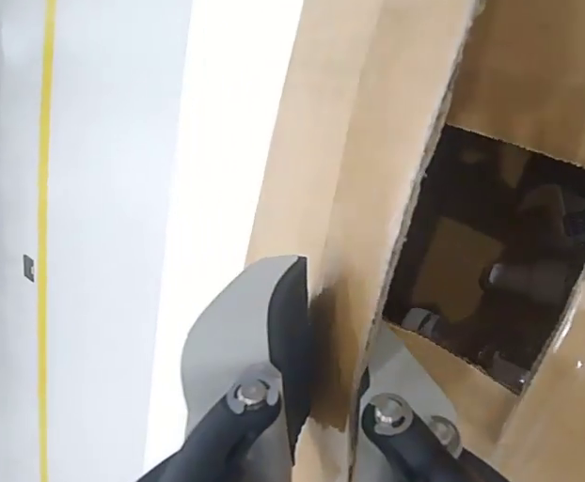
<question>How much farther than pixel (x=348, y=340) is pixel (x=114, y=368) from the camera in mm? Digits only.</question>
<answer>1688</answer>
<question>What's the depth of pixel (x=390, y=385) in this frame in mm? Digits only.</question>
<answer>97</answer>
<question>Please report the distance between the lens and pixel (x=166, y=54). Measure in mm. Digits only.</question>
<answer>1475</answer>
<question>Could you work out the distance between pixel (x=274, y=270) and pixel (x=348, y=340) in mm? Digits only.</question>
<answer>27</answer>
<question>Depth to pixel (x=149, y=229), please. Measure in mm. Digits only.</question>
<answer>1582</answer>
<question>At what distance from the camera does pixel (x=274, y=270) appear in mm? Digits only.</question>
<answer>120</answer>
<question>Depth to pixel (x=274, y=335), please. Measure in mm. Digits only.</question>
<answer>105</answer>
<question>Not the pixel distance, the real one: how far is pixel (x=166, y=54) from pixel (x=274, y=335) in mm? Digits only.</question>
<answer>1541</answer>
